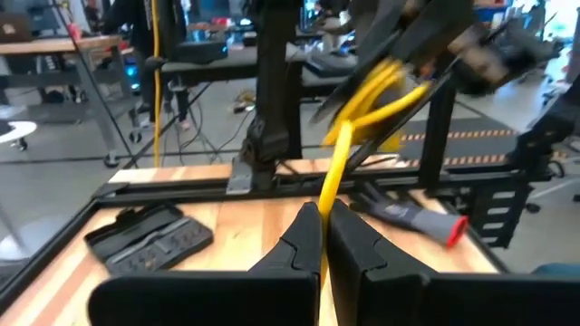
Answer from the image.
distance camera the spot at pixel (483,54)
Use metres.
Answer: 0.210m
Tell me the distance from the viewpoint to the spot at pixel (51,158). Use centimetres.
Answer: 286.6cm
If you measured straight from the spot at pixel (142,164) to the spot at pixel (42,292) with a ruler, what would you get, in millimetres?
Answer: 2327mm
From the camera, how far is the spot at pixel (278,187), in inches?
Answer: 25.7in
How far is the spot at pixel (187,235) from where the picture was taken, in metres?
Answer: 0.521m
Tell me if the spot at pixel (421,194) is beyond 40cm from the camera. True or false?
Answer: True
